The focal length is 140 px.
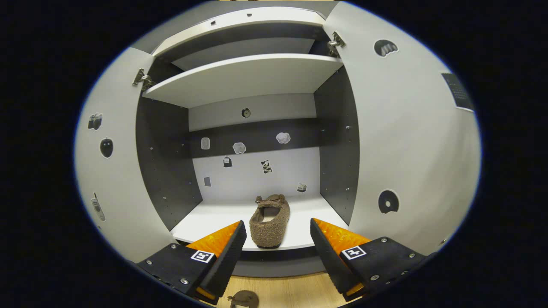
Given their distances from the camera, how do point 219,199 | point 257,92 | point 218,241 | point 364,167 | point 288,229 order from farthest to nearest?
point 219,199
point 257,92
point 288,229
point 364,167
point 218,241

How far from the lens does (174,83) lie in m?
0.214

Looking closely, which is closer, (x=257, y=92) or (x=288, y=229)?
(x=288, y=229)

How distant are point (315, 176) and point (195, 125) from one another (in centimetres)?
52.6

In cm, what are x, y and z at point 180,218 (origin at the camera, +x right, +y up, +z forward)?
(-30.3, -22.4, 32.4)

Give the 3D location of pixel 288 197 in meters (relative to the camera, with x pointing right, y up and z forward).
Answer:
(0.056, -0.183, 0.527)

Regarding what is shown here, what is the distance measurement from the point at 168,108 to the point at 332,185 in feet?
1.971

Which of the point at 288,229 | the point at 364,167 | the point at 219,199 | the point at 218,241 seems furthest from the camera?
the point at 219,199

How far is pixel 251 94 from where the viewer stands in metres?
0.432

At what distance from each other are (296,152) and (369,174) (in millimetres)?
328

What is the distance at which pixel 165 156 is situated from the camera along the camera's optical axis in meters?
0.315

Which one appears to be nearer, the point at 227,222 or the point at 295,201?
the point at 227,222

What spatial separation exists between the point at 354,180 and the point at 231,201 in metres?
0.454

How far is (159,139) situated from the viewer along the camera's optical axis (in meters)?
0.289

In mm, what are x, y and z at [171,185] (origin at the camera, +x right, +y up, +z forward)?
(-315, -99, 325)

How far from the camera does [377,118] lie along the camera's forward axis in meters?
0.150

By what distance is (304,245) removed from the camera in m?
0.246

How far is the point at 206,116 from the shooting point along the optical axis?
0.456m

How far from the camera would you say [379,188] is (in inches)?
6.23

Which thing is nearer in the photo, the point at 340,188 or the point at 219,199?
the point at 340,188

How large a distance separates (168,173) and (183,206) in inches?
5.43

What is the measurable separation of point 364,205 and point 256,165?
15.16 inches

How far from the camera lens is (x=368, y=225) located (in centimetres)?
16.9
